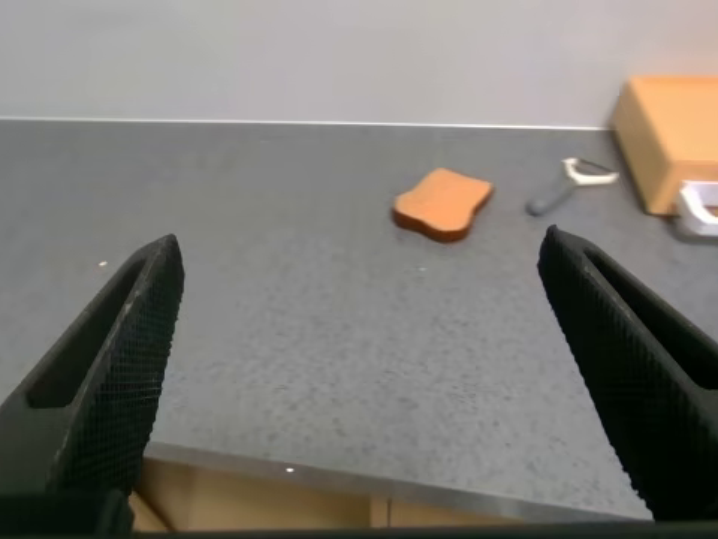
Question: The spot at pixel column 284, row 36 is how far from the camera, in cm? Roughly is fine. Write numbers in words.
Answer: Seventy-one centimetres.

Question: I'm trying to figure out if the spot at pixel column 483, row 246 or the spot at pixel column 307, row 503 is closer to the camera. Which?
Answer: The spot at pixel column 307, row 503.

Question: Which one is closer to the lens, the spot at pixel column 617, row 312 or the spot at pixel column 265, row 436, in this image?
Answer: The spot at pixel column 617, row 312.

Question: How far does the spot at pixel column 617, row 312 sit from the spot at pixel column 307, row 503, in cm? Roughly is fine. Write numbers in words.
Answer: Thirty-six centimetres.

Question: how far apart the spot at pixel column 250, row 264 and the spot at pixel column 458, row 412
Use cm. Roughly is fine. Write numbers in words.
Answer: Twenty-eight centimetres.

